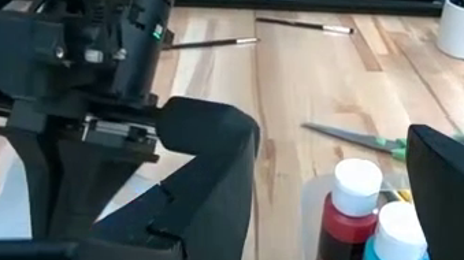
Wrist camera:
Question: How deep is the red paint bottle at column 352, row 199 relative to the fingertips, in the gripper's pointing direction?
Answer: About 10.7cm

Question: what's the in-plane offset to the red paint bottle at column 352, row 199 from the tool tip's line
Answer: Right by 1.8cm, down by 9.2cm

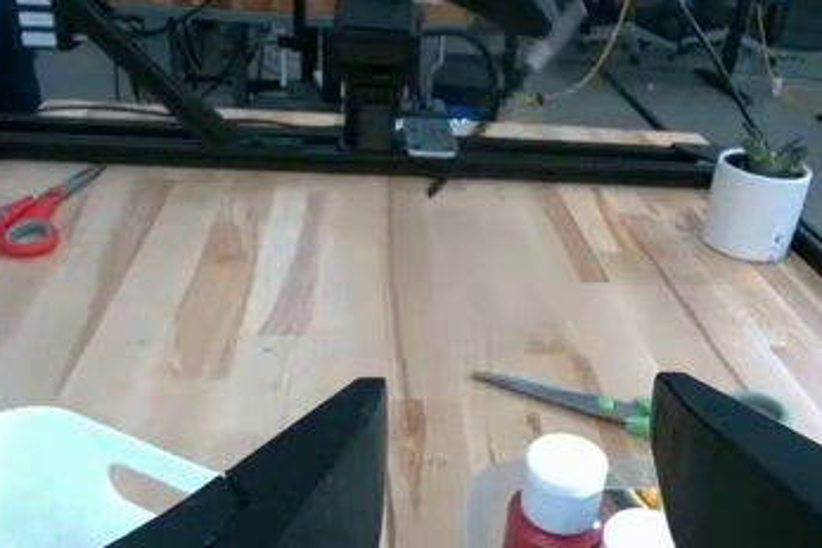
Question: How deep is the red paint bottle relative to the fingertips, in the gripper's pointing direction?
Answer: About 10.7cm

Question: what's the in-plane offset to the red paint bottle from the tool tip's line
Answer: Right by 1.7cm, down by 9.4cm

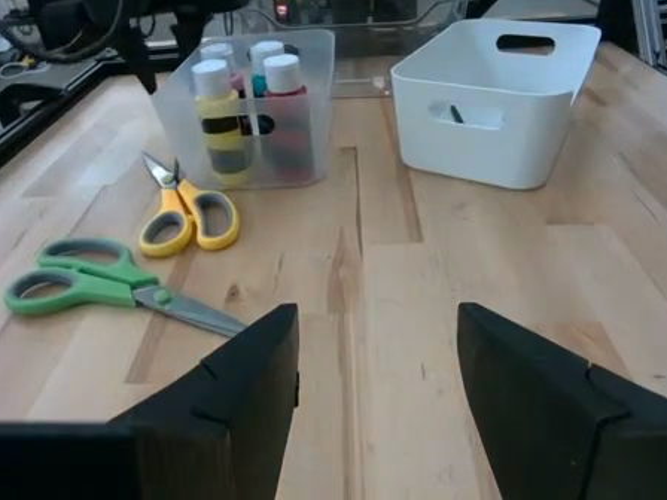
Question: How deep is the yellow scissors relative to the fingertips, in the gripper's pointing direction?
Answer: About 27.7cm

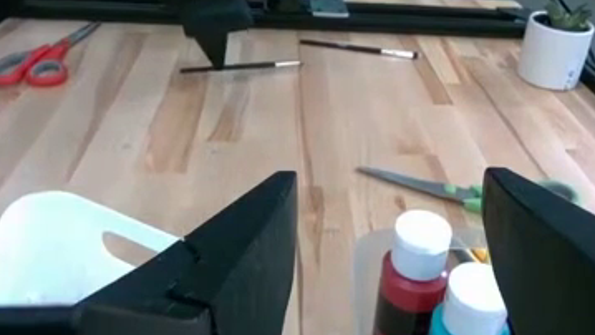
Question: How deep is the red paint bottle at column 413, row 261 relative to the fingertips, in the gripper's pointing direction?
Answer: About 10.7cm

